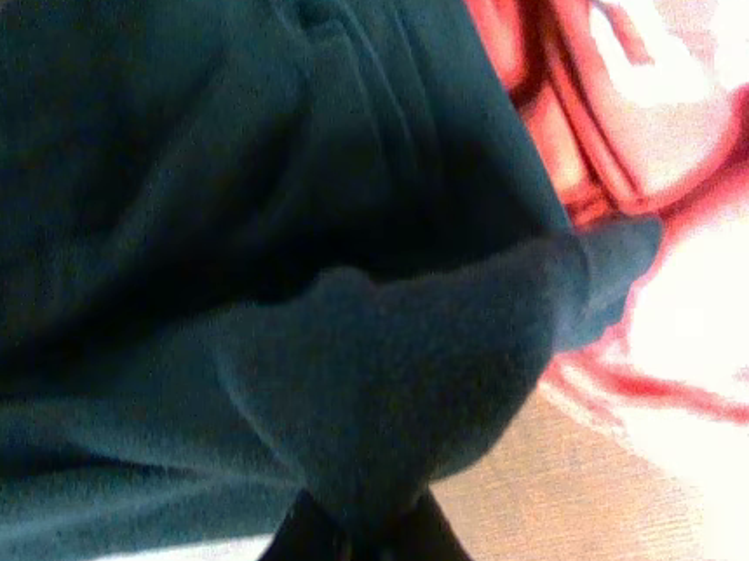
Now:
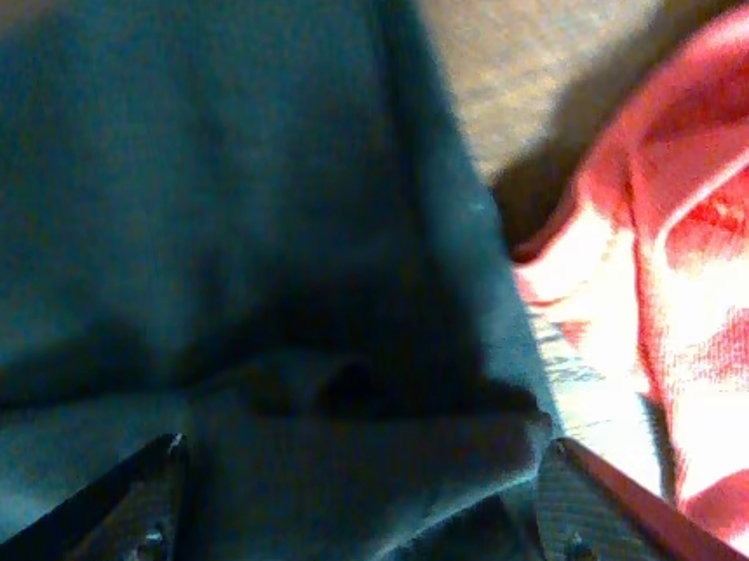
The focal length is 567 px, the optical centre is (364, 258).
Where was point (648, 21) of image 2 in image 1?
out of view
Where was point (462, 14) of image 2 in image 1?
out of view
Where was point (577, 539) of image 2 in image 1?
on the gripper
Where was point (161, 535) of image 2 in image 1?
on the gripper
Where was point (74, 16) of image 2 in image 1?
out of view
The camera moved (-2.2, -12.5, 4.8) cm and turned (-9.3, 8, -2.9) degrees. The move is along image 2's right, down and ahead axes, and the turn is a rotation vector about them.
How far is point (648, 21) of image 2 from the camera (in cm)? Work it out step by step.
In image 1: out of view, so can't triangulate
Depth ~ 8.9 cm
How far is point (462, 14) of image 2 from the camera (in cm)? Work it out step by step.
In image 1: out of view, so can't triangulate
Depth ~ 9.3 cm
